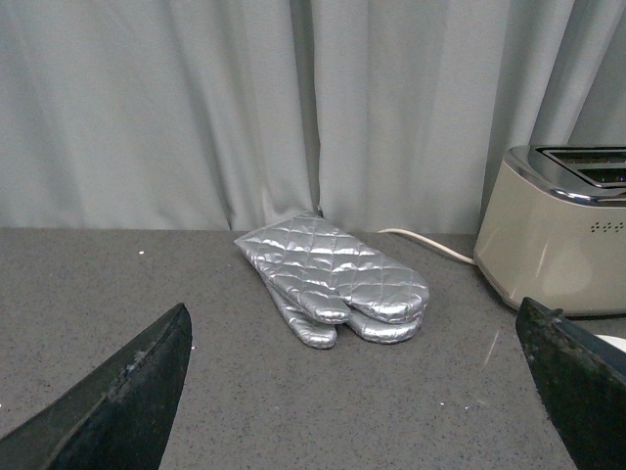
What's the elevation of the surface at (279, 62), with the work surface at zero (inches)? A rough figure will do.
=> 11 inches
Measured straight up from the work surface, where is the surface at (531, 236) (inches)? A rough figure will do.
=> 4 inches
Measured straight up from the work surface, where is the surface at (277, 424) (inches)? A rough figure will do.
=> 0 inches
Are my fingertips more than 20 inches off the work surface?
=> no
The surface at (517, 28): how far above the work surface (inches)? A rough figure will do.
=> 12 inches
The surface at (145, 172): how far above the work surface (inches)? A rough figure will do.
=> 4 inches
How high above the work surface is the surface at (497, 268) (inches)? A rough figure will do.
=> 2 inches
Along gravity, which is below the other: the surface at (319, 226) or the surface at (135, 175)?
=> the surface at (319, 226)
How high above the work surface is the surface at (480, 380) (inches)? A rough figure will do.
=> 0 inches
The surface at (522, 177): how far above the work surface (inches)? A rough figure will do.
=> 7 inches
